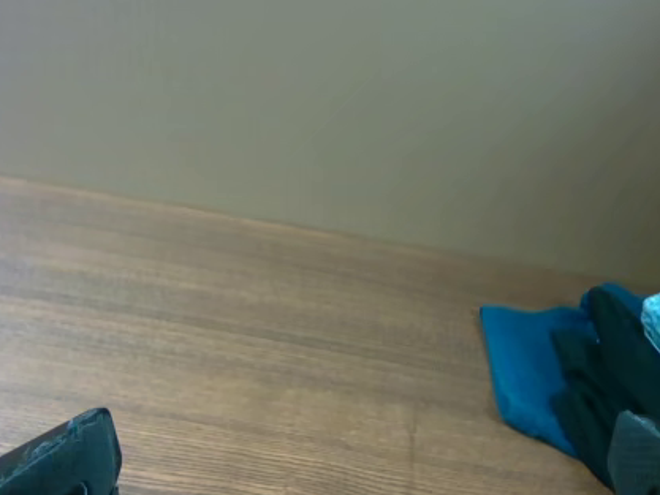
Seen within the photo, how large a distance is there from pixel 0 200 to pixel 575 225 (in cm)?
65.4

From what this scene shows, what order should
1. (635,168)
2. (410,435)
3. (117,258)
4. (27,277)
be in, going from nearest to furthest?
(410,435) < (27,277) < (117,258) < (635,168)

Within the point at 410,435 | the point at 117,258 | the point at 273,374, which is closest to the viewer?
the point at 410,435

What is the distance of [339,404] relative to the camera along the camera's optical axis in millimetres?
371

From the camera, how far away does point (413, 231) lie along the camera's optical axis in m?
0.625

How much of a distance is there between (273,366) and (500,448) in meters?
0.177

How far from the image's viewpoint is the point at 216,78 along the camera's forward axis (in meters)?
0.559

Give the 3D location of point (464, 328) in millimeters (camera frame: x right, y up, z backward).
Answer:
(130, -77, -483)

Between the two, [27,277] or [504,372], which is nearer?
[504,372]

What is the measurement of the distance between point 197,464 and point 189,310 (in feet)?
0.529

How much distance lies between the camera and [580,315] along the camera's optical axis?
47.2 cm

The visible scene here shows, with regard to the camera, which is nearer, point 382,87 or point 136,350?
point 136,350

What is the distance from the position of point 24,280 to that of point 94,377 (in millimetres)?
146

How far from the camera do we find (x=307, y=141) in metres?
0.582

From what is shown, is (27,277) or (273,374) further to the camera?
(27,277)

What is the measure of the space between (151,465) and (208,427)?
0.041 meters

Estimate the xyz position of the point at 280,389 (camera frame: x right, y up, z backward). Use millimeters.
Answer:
(-34, -103, -375)

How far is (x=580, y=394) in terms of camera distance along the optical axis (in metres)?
0.371

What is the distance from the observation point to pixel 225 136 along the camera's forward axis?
0.588 metres

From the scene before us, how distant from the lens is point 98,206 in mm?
603

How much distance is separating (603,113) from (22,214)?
2.063 feet

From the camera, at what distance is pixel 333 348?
428 mm

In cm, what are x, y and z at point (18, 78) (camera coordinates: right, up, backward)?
(-33.2, 18.1, -57.8)
